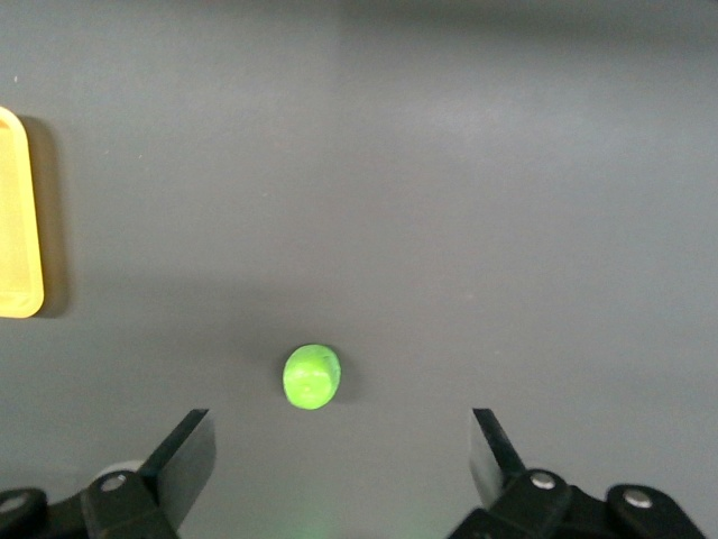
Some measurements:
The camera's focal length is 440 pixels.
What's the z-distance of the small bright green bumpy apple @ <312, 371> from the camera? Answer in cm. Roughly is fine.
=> 53 centimeters.
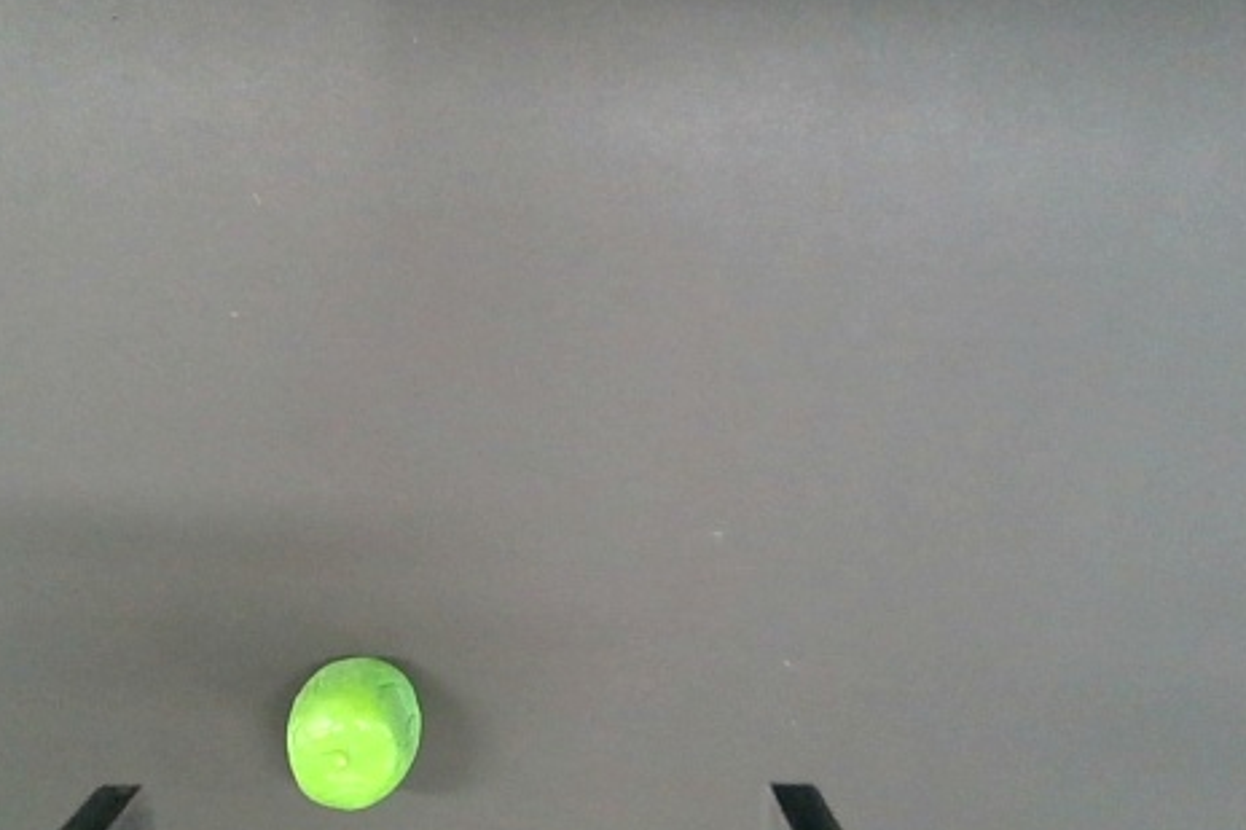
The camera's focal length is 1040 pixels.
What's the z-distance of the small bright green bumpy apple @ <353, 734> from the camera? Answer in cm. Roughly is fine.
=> 54 centimeters.
